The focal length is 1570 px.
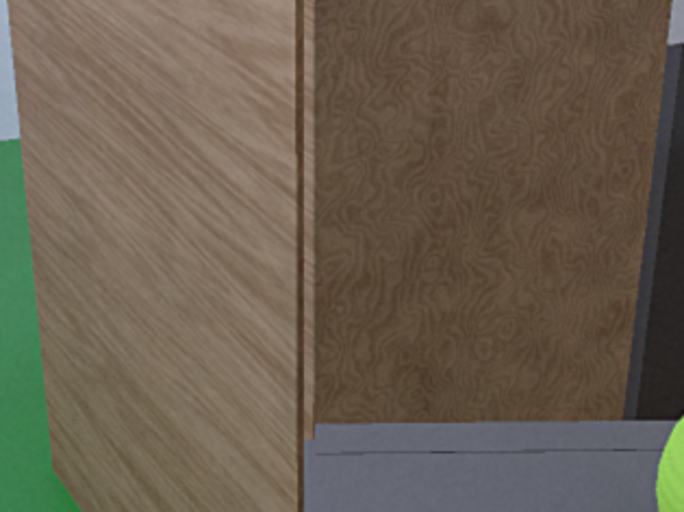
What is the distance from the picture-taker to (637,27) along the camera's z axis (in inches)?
26.57

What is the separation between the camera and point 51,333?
0.989 meters

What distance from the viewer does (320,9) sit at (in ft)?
1.946

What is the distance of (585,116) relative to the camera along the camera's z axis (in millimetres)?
681

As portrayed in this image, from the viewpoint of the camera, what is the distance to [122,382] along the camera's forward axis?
2.901 feet

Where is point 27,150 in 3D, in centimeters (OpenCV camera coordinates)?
(-18.6, -6.2, 94.5)

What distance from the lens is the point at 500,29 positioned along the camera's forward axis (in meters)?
0.639

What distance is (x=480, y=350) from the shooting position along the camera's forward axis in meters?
0.707

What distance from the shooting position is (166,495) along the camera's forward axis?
0.861 m

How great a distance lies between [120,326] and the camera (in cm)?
86.5

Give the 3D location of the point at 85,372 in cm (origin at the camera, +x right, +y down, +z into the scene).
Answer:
(-15.3, 6.9, 94.2)
